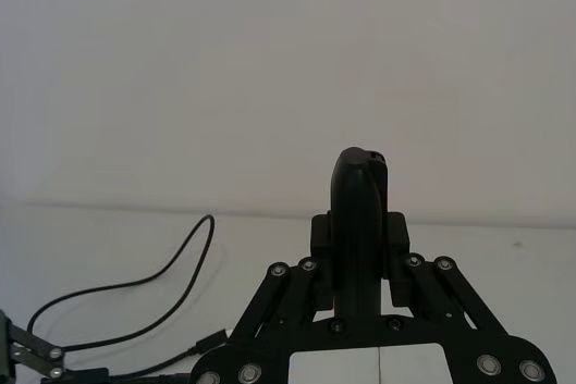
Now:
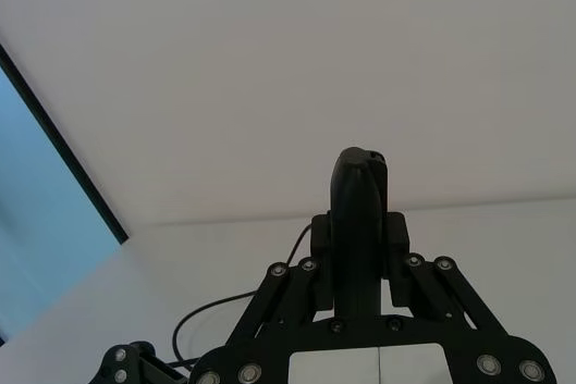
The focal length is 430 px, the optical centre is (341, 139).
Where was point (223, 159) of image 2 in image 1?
[129, 138]
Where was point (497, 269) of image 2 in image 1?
hidden
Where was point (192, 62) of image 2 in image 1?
[115, 27]
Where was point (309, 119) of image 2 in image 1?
[232, 110]
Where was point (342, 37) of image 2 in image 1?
[281, 34]
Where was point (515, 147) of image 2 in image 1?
[427, 171]
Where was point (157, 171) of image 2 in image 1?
[48, 140]
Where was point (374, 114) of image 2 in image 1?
[299, 117]
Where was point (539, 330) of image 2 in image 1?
hidden
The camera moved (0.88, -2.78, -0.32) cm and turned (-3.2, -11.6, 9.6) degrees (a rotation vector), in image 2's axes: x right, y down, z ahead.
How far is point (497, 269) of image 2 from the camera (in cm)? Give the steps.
Match in image 1: hidden, so can't triangulate
Depth ~ 48.0 cm
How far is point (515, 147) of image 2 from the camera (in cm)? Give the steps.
Match in image 1: (427, 171)
Lens distortion: small
Corrected for the turn = (427, 171) rotated by (3.2, 11.6, -9.6) degrees = (525, 125)
Parallax in y = 125 - 147 = -22 px
Pixels from centre = 125 - 139 = -14 px
Depth = (focal length * move down - pixels from centre * move ahead) / parallax = (430 * (-2.78) - (-14) * (-0.32)) / (-22) = (-1195.4 - 4.48) / (-22) = -1199.88 / (-22) = 54.5 cm
